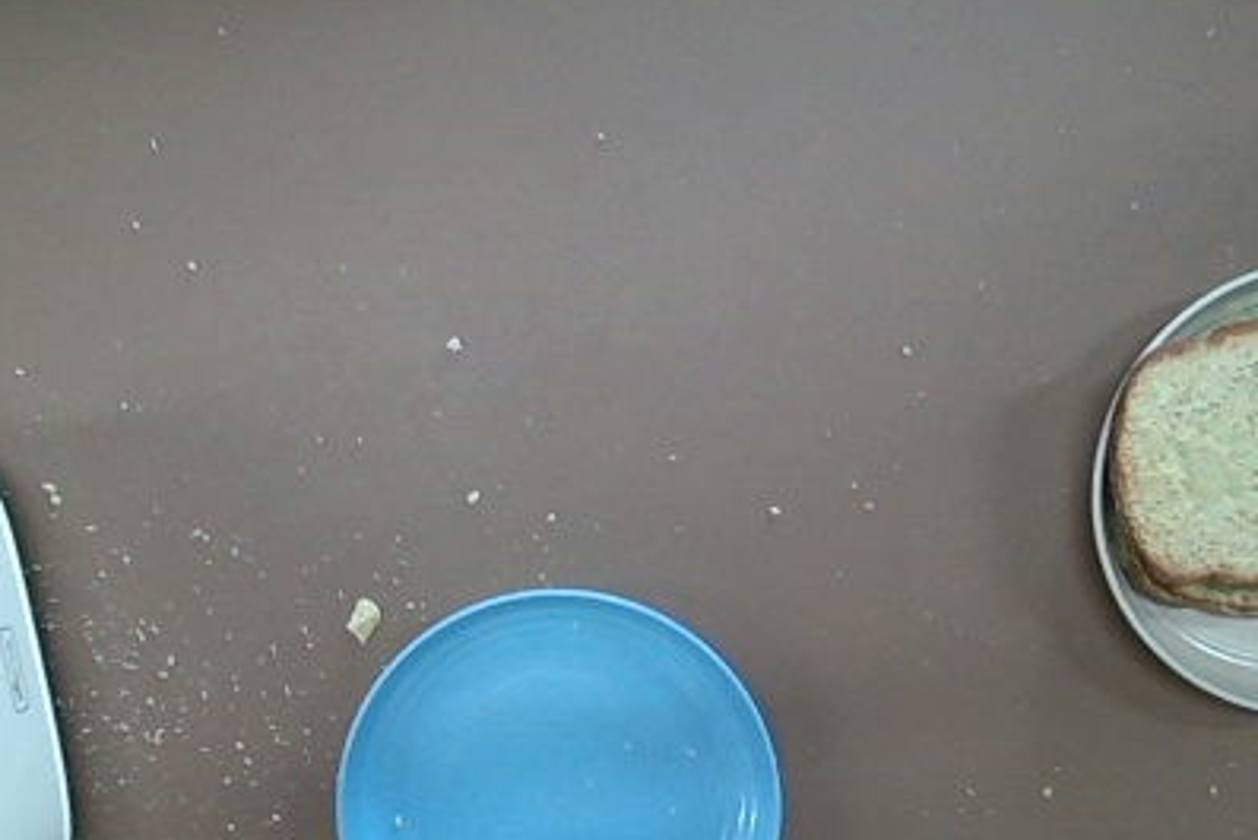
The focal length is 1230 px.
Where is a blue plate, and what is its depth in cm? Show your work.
Location: (556, 787)
Edge pixels: (340, 806), (781, 806)
Span in pixels = 781 − 340 = 441 px
Actual span ≈ 19.7 cm
Distance from the camera = focal length × actual span / span in pixels = 1230 × 19.7 / 441 = 54.9 cm
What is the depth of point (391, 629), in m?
0.566
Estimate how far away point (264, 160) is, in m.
0.551
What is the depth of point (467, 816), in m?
0.565
